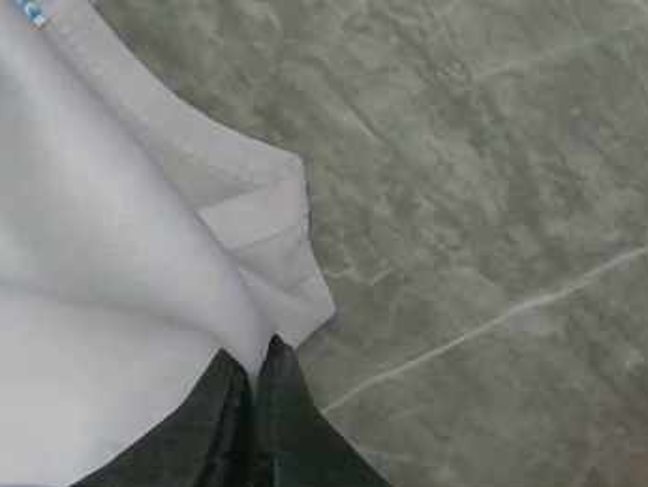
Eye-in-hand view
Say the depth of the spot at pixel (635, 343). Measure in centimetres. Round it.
27
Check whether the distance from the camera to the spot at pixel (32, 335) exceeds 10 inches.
no
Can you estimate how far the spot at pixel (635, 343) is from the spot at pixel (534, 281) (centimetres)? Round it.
5
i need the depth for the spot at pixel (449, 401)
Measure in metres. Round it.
0.25
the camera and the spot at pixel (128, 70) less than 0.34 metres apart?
yes
